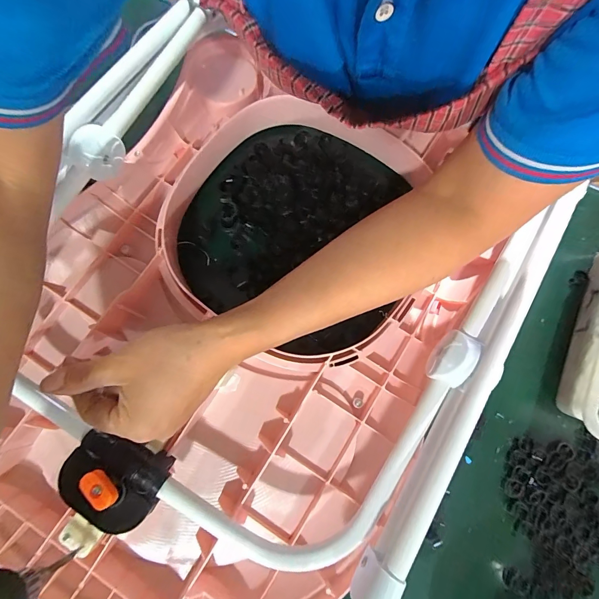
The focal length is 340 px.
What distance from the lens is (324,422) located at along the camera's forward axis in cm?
34.1

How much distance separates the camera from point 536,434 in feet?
1.191

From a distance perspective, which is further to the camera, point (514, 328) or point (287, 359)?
point (287, 359)

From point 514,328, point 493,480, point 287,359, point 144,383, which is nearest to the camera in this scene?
point 144,383

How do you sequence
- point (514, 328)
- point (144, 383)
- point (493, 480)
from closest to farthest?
1. point (144, 383)
2. point (514, 328)
3. point (493, 480)

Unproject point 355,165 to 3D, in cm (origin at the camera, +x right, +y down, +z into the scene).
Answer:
(6.8, -16.3, 40.8)

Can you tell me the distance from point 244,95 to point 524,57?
0.300 m

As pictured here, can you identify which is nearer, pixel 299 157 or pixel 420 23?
pixel 420 23

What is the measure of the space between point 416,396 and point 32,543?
0.381m

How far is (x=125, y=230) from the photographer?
0.366 metres

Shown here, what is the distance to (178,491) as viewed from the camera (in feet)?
0.915

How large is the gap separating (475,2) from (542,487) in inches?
16.71

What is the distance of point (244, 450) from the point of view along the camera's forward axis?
13.17 inches

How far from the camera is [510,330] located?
268mm

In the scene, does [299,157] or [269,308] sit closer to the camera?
[269,308]

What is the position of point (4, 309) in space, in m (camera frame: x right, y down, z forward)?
(-0.193, 0.007, 0.220)

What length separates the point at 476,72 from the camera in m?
0.188

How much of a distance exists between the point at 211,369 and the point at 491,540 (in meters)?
0.356

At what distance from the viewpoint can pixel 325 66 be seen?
0.750 feet

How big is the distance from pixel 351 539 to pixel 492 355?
0.183 m

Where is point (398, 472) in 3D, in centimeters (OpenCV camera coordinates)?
(8.1, 14.0, 27.3)

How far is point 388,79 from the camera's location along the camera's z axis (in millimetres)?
224

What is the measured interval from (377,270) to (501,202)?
0.307 feet
